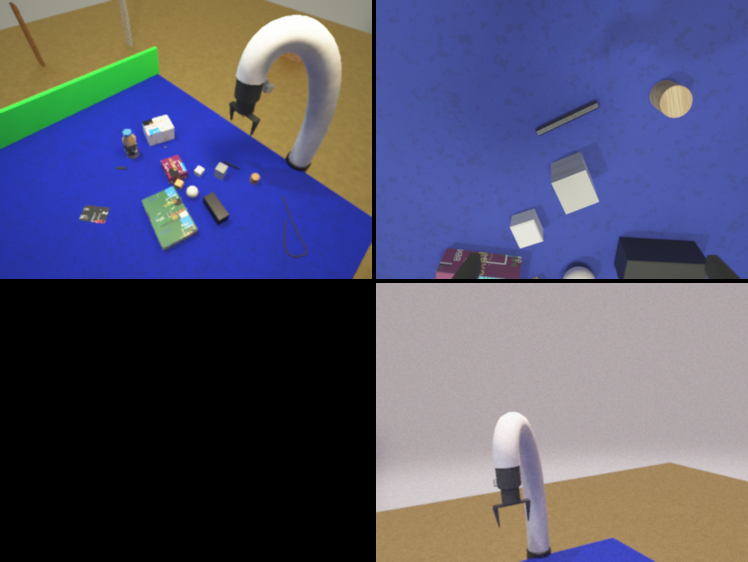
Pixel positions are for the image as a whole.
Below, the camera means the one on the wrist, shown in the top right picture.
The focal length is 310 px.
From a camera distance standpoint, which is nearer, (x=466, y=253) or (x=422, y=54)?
(x=422, y=54)

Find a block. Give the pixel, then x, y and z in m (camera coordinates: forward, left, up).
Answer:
(573, 183), at (0.292, -0.011, -0.041)

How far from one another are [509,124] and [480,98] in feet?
0.12

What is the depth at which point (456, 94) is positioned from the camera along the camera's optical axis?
304 mm

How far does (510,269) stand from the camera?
1.146 ft

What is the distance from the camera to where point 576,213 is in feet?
1.17

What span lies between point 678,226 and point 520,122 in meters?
0.22

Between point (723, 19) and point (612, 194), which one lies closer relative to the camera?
point (723, 19)

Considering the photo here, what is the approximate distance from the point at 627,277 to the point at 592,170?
4.76 inches

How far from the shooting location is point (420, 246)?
0.36m

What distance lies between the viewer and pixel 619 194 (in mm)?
351

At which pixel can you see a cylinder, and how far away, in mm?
(671, 98), 284 mm

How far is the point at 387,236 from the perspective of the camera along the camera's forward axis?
0.35 meters

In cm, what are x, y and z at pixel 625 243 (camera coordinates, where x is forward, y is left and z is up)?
(35.8, -7.3, -11.8)

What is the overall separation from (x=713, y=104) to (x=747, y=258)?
209 millimetres

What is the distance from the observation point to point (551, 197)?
0.35 metres

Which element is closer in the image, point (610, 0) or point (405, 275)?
point (610, 0)

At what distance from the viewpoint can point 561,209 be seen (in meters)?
0.35

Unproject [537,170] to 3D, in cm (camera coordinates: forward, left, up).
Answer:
(33.6, 2.6, -3.3)
